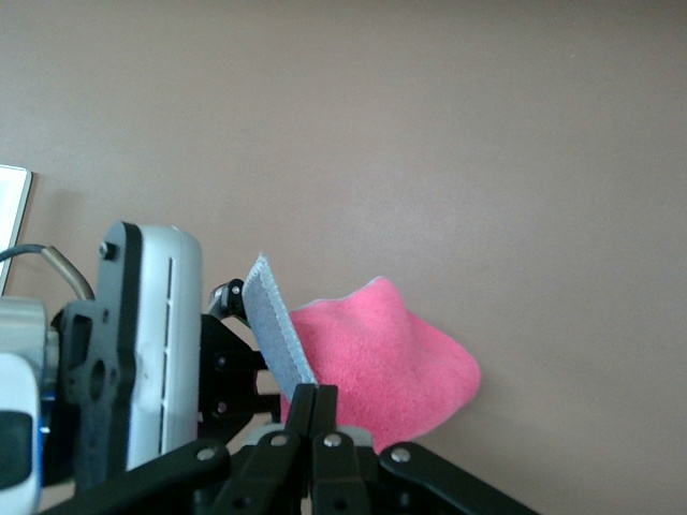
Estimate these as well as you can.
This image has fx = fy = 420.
Q: How far does the camera sit from the towel located at (386, 370) (millimetres)? Answer in a sentence.
A: From where the picture was taken, the towel located at (386, 370) is about 211 mm away.
Q: Does the spot at pixel (233, 152) or the spot at pixel (437, 217) sit farther from the camera? Answer in a sentence.
A: Out of the spot at pixel (233, 152) and the spot at pixel (437, 217), the one further from the camera is the spot at pixel (233, 152).
Q: Is the spot at pixel (131, 338) more distant from the camera than 270 mm?
A: No.
